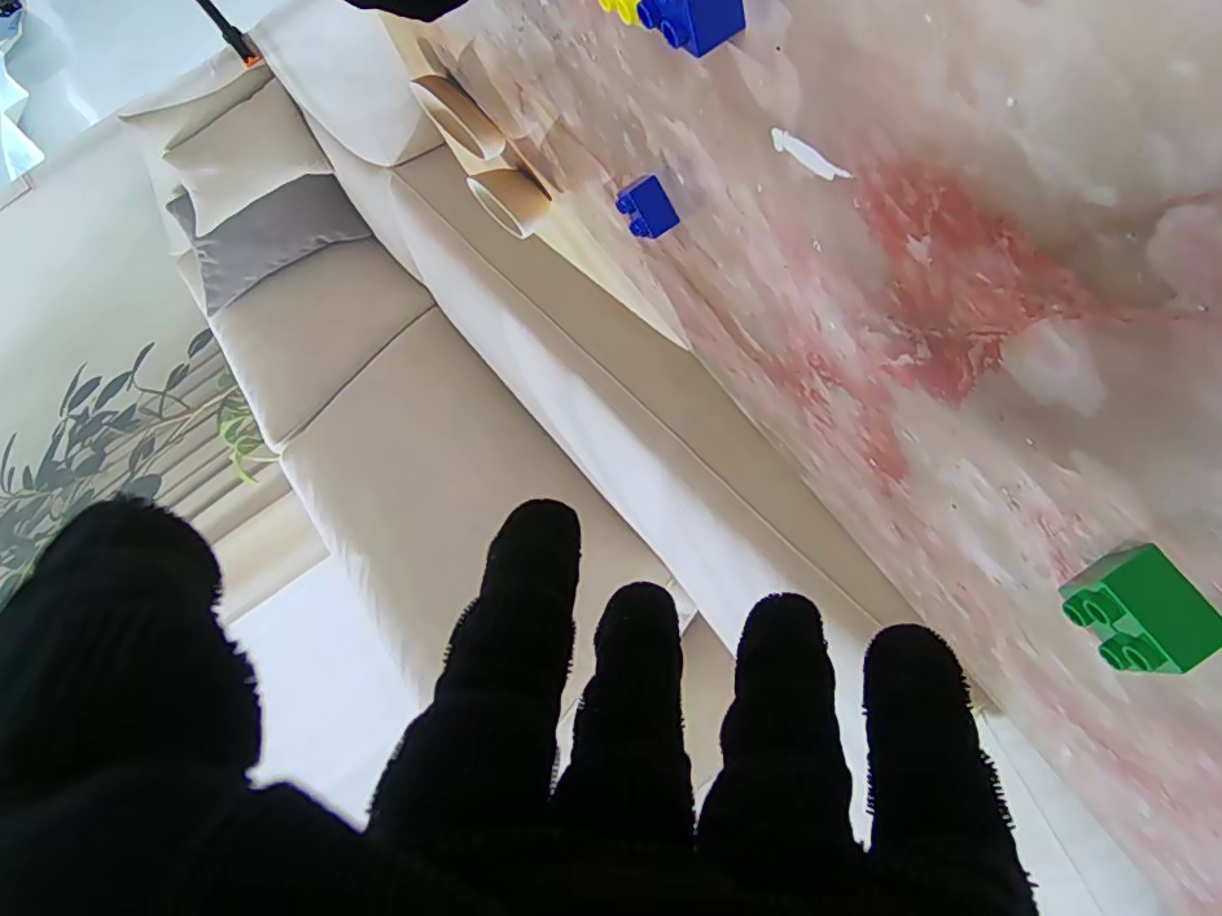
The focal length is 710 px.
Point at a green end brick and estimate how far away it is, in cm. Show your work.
Location: (1134, 603)
Endpoints: (1101, 653), (1186, 578)
Size in pixels = sqrt((1186 - 1101)^2 + (653 - 578)^2) = 113 px
True size ≈ 3.4 cm
Depth = focal length * true size / size in pixels = 710 * 3.4 / 113 = 21.4 cm
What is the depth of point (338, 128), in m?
0.825
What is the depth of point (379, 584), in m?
0.579
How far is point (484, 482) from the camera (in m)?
0.606
